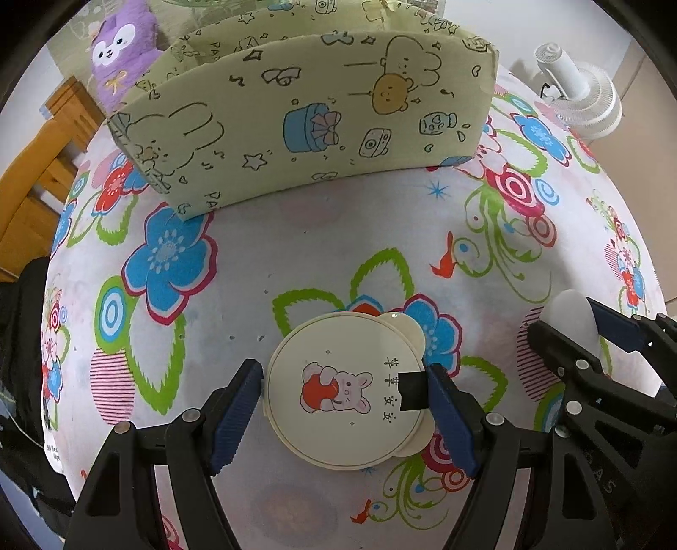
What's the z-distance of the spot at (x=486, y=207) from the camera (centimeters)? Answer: approx. 14.9 cm
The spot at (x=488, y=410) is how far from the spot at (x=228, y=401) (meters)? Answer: approx. 0.126 m
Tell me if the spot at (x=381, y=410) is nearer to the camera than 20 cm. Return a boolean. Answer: true
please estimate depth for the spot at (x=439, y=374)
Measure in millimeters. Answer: approx. 101 mm
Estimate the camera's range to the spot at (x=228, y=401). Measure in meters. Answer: approx. 0.079 m
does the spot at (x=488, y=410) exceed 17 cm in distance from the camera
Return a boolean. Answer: false
